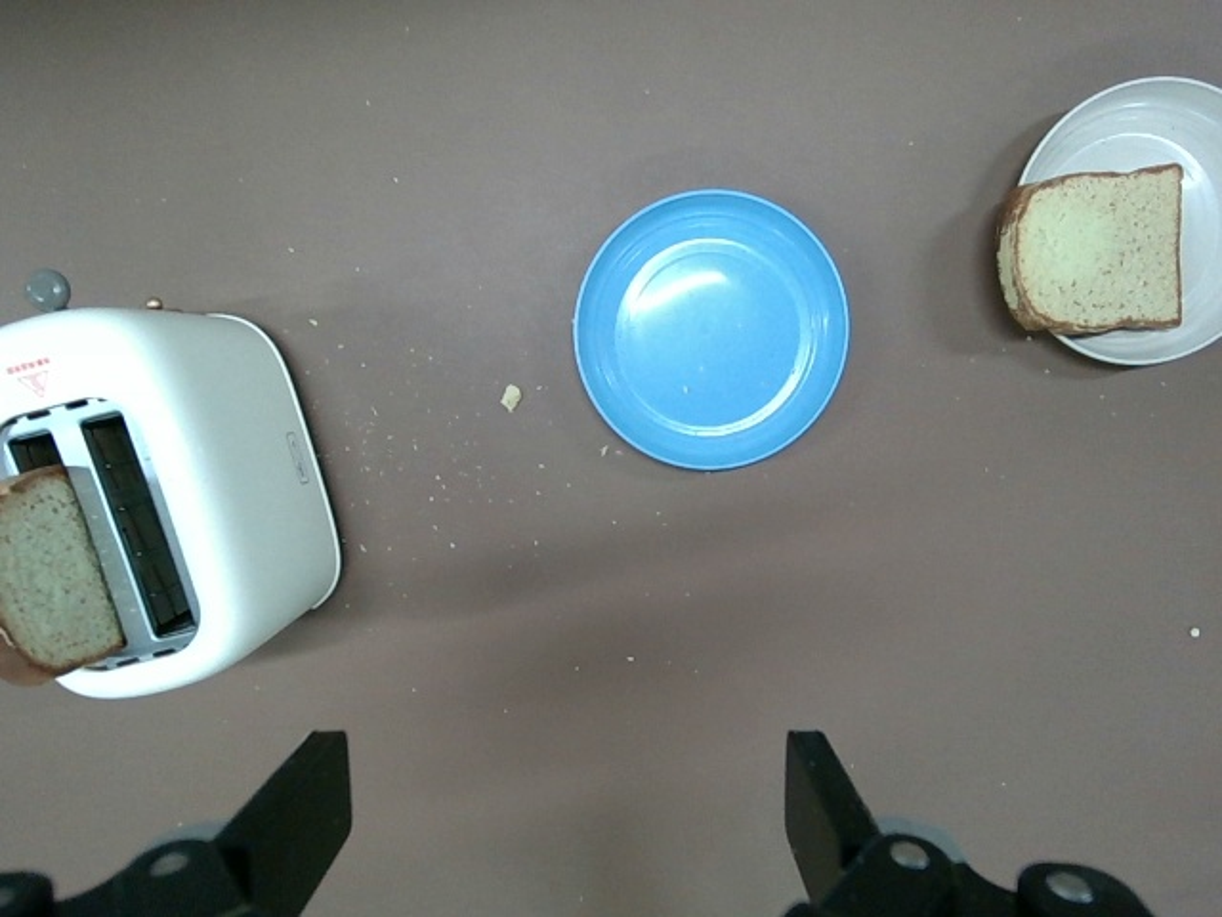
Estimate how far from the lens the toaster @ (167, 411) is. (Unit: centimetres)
Somewhere near 40.3 cm.
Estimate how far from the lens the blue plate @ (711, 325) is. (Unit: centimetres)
Somewhere near 54.4 cm.
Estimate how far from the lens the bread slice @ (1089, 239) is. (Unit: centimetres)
Somewhere near 51.2 cm.
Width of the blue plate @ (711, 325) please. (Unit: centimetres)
About 19.7 cm across.
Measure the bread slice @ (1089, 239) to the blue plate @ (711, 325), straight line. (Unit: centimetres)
About 26.8 cm.
